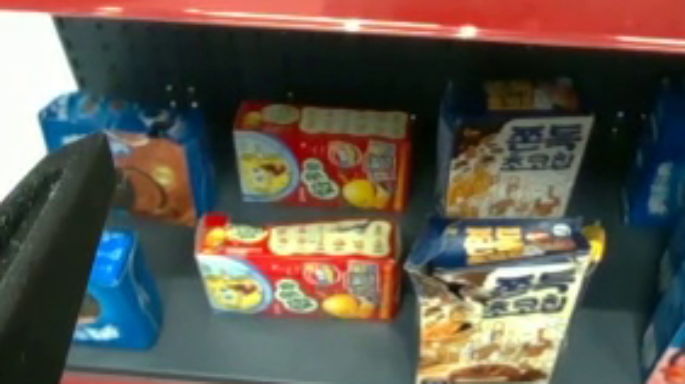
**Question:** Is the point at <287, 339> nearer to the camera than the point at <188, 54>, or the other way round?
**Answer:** It looks like the point at <287, 339> is nearer.

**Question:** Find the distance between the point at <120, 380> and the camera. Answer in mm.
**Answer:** The camera is 577mm from the point at <120, 380>.

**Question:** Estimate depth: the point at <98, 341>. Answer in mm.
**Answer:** 573mm from the camera.

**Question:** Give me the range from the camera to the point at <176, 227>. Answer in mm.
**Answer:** The camera is 658mm from the point at <176, 227>.

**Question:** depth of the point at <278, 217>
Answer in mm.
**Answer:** 675mm from the camera.

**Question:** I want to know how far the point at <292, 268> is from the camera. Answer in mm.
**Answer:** It's 570mm away.

